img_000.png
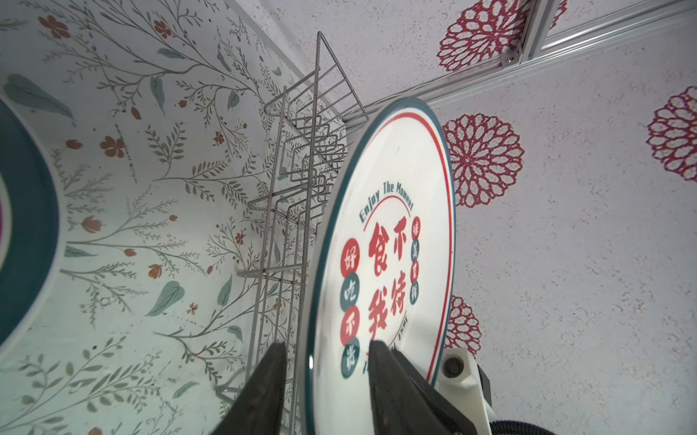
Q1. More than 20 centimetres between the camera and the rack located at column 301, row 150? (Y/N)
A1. Y.

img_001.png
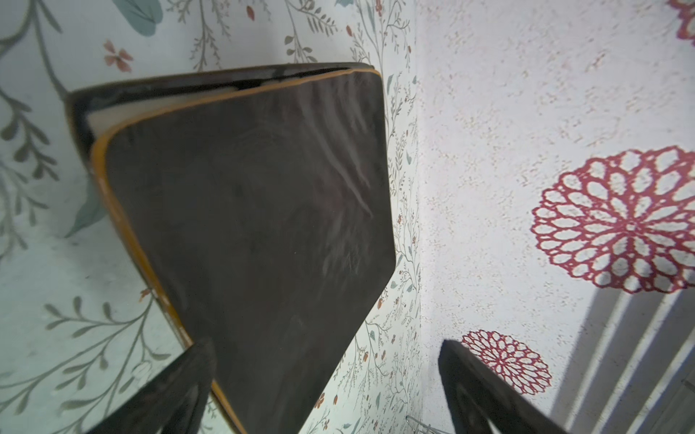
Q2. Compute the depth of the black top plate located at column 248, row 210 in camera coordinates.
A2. 12.6 centimetres.

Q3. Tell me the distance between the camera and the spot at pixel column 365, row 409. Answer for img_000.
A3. 13.6 centimetres.

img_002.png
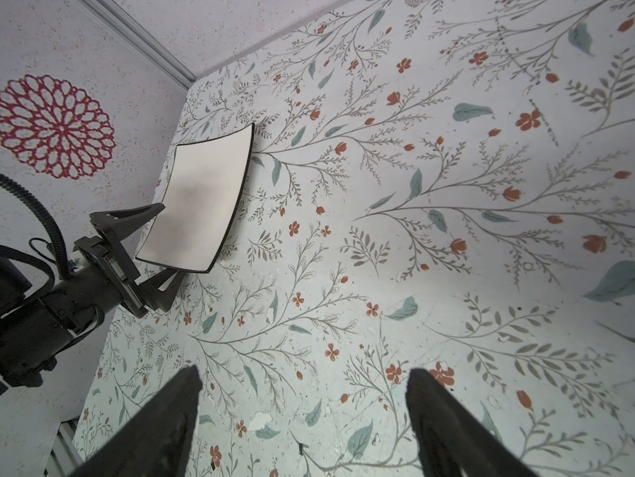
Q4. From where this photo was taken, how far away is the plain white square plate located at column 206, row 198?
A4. 42.1 centimetres.

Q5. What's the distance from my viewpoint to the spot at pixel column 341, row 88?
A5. 34.3 centimetres.

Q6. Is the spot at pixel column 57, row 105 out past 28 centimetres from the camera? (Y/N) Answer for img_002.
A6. Y.

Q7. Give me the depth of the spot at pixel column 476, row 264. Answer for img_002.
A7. 21.4 centimetres.

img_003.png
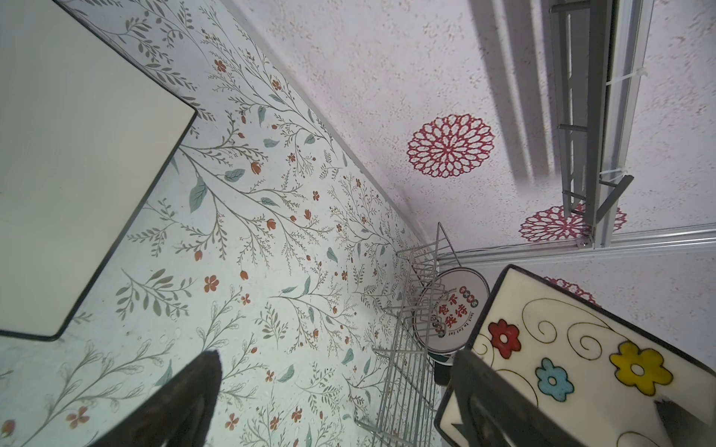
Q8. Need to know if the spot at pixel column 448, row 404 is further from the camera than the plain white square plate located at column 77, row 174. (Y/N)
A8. Y.

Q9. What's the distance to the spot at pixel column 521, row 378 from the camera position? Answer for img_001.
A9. 54.5 centimetres.

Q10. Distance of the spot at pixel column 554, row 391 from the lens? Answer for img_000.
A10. 46.7 centimetres.

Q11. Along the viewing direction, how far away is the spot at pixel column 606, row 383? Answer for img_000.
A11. 43.6 centimetres.

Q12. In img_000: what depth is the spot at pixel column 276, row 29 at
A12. 42.7 centimetres.

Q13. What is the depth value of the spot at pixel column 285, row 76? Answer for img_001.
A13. 13.7 centimetres.

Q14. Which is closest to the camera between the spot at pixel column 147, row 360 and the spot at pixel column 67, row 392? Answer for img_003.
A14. The spot at pixel column 67, row 392.

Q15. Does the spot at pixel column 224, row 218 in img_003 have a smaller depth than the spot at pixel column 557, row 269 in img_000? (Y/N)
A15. Y.

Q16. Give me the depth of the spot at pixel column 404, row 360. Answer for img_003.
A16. 55.6 centimetres.

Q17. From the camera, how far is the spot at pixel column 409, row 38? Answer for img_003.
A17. 38.6 centimetres.

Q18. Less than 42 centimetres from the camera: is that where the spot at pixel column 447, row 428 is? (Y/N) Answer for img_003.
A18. Y.

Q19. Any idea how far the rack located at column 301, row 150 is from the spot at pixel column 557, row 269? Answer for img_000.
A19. 54.5 centimetres.

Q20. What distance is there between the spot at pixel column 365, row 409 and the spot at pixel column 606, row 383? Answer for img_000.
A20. 58.9 centimetres.

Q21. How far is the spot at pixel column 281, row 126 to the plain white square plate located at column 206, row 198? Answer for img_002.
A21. 16.1 centimetres.

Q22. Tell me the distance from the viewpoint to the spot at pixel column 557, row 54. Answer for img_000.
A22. 49.7 centimetres.

